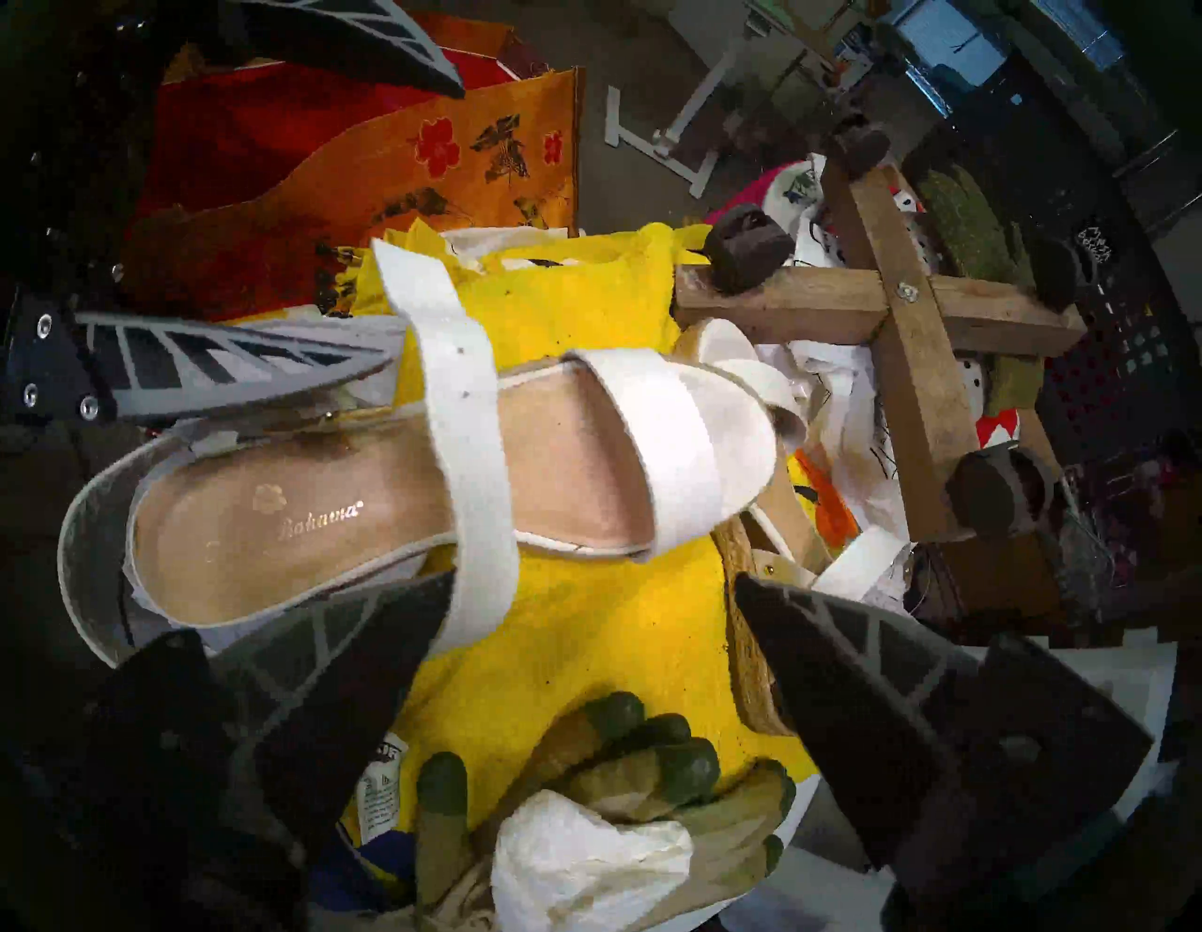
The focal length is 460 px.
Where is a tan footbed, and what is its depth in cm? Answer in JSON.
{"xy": [240, 532], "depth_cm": 13.1}
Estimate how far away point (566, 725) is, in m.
0.19
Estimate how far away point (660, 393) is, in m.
0.18
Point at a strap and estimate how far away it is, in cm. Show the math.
Position in the image: (665, 428)
Edge pixels: (622, 349), (688, 540)
Apparent span = √((688 - 622)² + (540 - 349)²) = 202 px
True span ≈ 8.3 cm
Distance from the camera = focal length · true span / apparent span = 460 · 8.3 / 202 = 18.9 cm
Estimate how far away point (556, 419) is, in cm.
19.2
